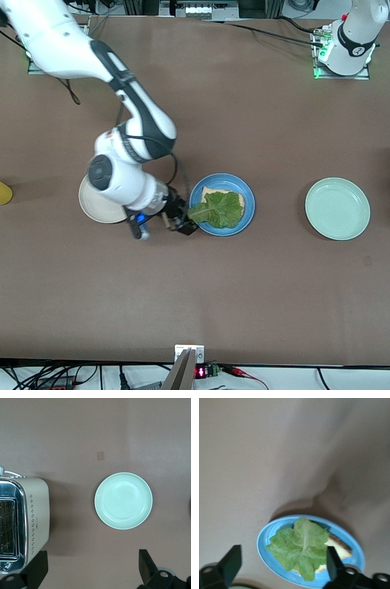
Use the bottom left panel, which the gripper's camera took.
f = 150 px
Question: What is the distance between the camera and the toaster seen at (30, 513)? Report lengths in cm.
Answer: 39.6 cm.

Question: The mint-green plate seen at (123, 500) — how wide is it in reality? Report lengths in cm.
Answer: 20.0 cm.

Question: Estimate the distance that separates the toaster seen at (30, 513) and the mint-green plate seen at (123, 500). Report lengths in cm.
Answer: 29.8 cm.

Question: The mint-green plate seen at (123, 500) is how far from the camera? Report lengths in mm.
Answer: 544 mm.

